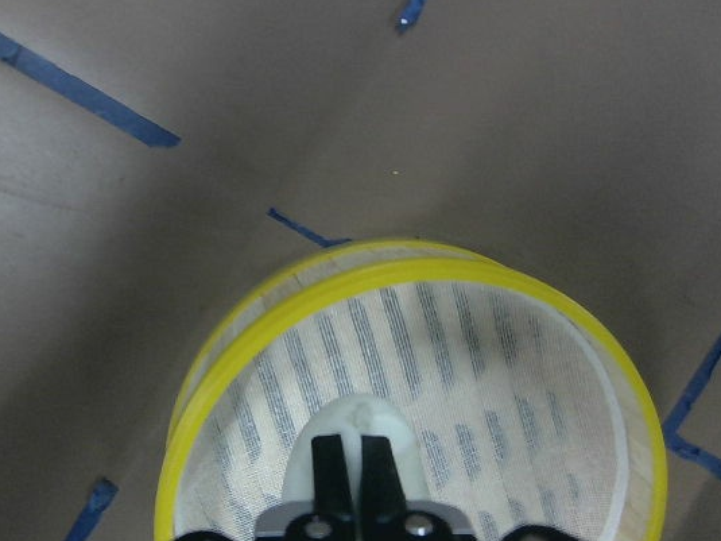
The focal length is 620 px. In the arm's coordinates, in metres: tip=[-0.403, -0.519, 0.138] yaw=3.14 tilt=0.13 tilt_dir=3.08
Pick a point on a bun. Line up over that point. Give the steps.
Bun: pixel (361, 417)
Where the gripper would land: (309, 384)
Gap right in the picture ≈ 0.006 m
Gap up in the picture ≈ 0.013 m (measured in the arm's xy plane; from this camera angle, the point appears below the landing spot)
Picture right, in the arm's axes = (cos(yaw), sin(yaw)) = (cos(3.14), sin(3.14)) = (-1.000, 0.002)
Picture up, in the arm's axes = (-sin(yaw), cos(yaw)) = (-0.002, -1.000)
Move = gap right * picture right + gap up * picture up = 0.006 * (-1.000, 0.002) + 0.013 * (-0.002, -1.000) = (-0.006, -0.013) m
New position = tip + move = (-0.403, -0.519) + (-0.006, -0.013) = (-0.409, -0.532) m
Distance to move = sqrt((-0.006)^2 + (-0.013)^2) = 0.014 m
Lined up before the move (within 0.02 m)? 0.014 < 0.02, so yes
